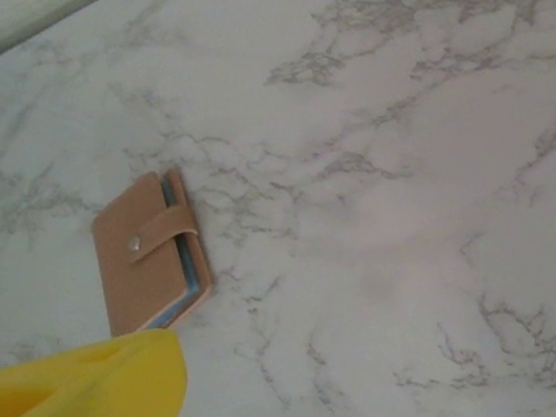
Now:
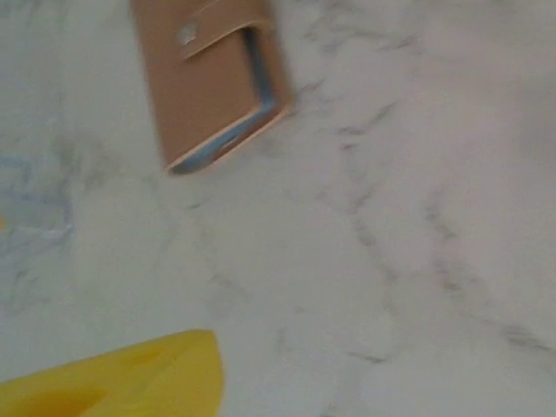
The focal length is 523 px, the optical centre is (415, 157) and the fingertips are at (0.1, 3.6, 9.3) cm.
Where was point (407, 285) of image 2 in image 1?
[296, 408]
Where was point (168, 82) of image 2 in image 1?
[119, 281]
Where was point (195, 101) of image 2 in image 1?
[140, 292]
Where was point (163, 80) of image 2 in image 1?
[116, 279]
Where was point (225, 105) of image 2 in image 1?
[163, 292]
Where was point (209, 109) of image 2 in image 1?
[150, 297]
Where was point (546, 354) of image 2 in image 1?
out of view
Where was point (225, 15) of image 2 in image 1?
[164, 226]
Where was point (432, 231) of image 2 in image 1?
[311, 362]
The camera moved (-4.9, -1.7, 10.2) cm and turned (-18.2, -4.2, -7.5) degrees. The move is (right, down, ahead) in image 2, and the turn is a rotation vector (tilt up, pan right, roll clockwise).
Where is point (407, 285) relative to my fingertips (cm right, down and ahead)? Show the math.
Same point in image 1: (296, 408)
Lens distortion: small
Corrected for the turn = (296, 408) rotated by (18.2, 4.2, 7.5) degrees = (326, 211)
Disparity in x = 326 - 407 = -81 px
Pixels from centre = 326 - 415 = -89 px
Depth = (focal length * move right - pixels from centre * move ahead) / disparity = (523 * (-4.9) - (-89) * 10.2) / (-81) = (-2562.7 - (-907.8)) / (-81) = -1654.9 / (-81) = 20.4 cm
Right of the camera = (x - centre x) * depth / focal length = (407 - 415) * 20.4 / 523 = -0.3 cm
Down from the camera = (y - centre y) * depth / focal length = (285 - 157) * 20.4 / 523 = 5.0 cm
From the fingertips = (right, down, depth) - fingertips = (-0.3, 5.0, 20.4) - (0.1, 3.6, 9.3) = (-0.4, 1.4, 11.1) cm
Is that point where the fingertips would close? no
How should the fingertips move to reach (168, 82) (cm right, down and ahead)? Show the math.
Same point in image 1: (119, 281)
Lens distortion: small
Corrected for the turn = (119, 281) rotated by (18.2, 4.2, 7.5) degrees = (169, 76)
Disparity in y = 76 - 82 = -6 px, too small to triangulate
Depth: about 25.6 cm
Right of the camera = (x - centre x) * depth / focal length = (168 - 415) * 25.6 / 523 = -12.1 cm
Down from the camera = (y - centre y) * depth / focal length = (82 - 157) * 25.6 / 523 = -3.7 cm
From the fingertips = (right, down, depth) - fingertips = (-12.1, -3.7, 25.6) - (0.1, 3.6, 9.3) = (-12.2, -7.3, 16.3) cm
Is that point where the fingertips would close? no
